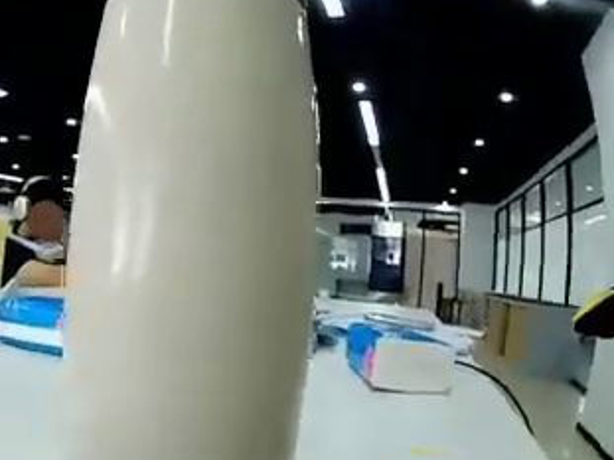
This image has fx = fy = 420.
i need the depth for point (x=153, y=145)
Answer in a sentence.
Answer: That's 75 millimetres.
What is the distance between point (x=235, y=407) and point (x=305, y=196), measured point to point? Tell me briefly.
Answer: Best guess: 49 millimetres.
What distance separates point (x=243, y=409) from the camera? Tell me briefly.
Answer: Approximately 81 millimetres.
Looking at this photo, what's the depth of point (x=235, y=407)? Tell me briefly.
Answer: About 80 millimetres.
